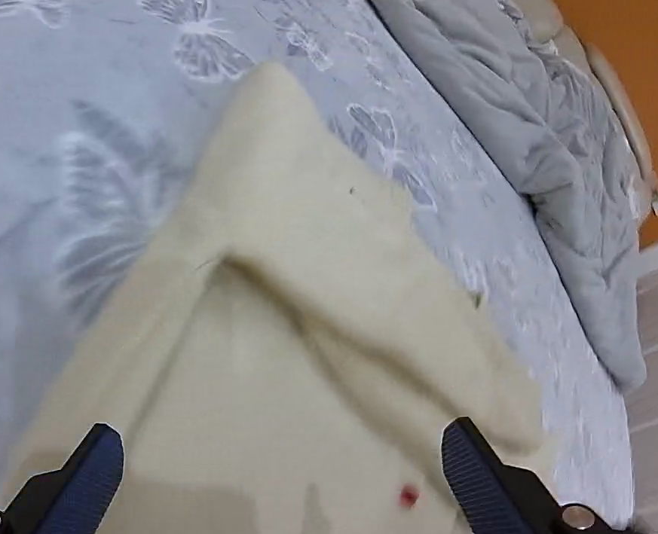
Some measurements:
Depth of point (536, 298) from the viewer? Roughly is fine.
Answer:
About 76 cm.
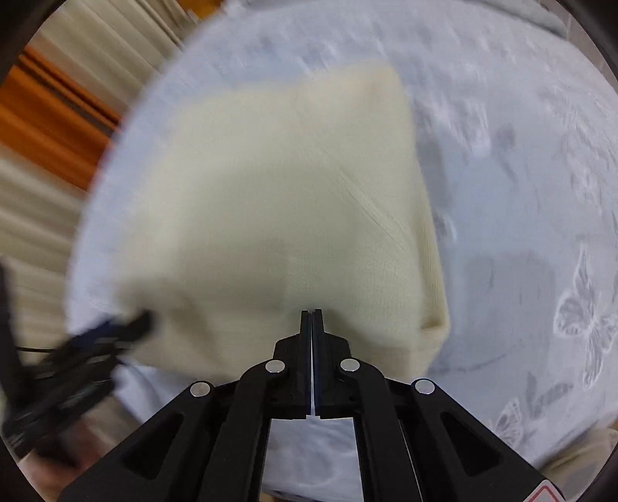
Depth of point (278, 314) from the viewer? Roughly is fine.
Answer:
About 18 cm.
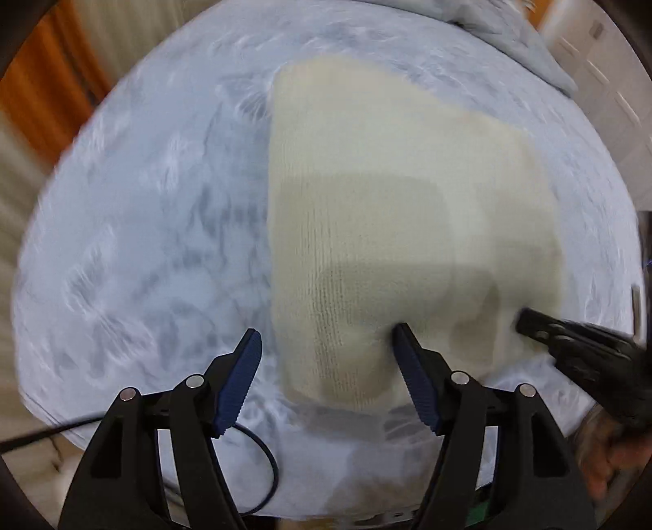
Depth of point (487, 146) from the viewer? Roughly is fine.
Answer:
About 16 cm.
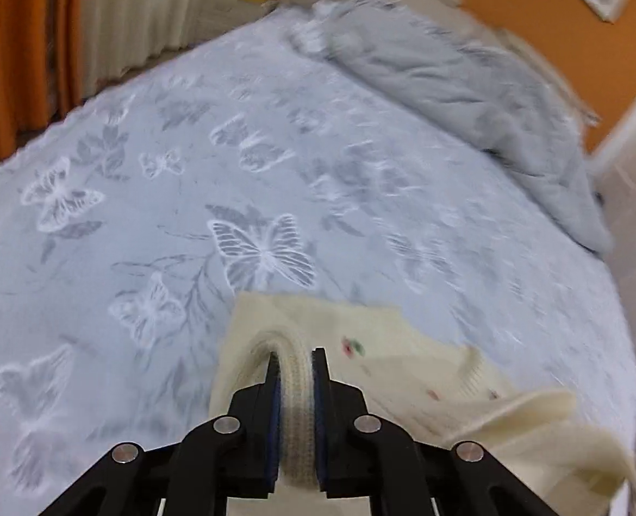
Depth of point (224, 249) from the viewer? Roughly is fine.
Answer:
About 36 cm.
